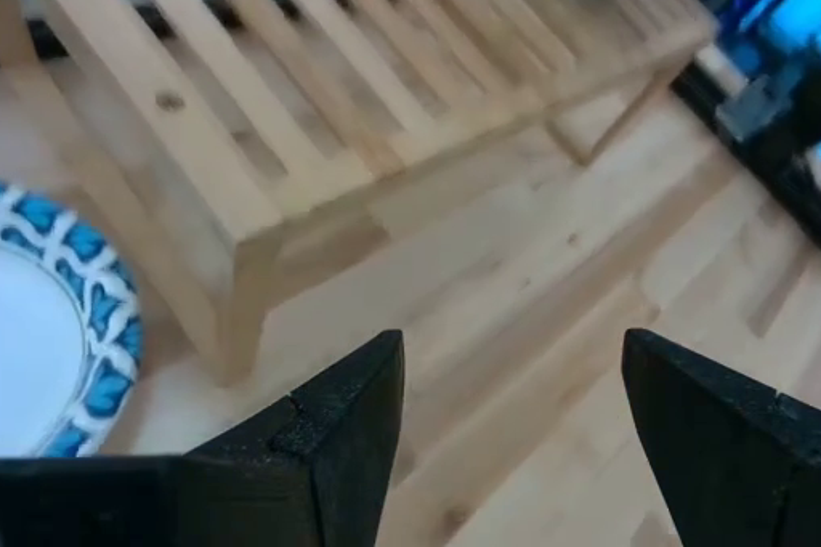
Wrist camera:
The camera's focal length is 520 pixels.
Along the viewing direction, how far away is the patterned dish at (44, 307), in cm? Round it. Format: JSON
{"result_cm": 27}
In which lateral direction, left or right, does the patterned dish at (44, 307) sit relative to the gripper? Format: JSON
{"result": "left"}
